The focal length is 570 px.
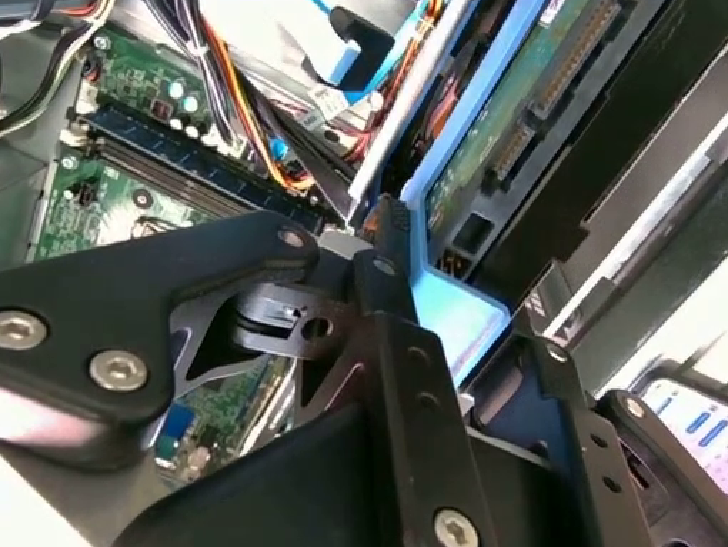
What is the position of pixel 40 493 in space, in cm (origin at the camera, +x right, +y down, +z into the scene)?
(-3.5, 2.4, 6.2)

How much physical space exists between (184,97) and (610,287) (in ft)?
0.79

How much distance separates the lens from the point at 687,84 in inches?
4.50

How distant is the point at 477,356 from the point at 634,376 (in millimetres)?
309

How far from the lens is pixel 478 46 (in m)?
0.16

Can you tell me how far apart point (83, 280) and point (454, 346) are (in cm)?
8.1

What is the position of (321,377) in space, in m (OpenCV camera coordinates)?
(-0.008, 0.020, 0.109)

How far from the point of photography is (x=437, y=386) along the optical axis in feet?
0.28

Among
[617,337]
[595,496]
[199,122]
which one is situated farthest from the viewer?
[199,122]

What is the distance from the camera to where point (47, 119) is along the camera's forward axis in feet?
1.10

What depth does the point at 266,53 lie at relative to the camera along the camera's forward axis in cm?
31.5

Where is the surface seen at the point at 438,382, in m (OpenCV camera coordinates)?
(0.011, 0.017, 0.085)

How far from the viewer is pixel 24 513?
0.207ft

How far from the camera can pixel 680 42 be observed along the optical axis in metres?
0.11

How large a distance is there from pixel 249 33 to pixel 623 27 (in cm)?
24.2

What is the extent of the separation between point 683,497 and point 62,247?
369 millimetres

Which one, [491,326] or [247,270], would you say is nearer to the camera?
[247,270]

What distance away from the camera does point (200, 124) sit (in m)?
0.31

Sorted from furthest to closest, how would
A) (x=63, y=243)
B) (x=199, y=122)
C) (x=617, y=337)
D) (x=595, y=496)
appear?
(x=63, y=243)
(x=199, y=122)
(x=617, y=337)
(x=595, y=496)

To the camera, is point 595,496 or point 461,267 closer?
point 595,496

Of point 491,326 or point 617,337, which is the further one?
point 617,337

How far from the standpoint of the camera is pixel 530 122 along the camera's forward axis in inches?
4.94
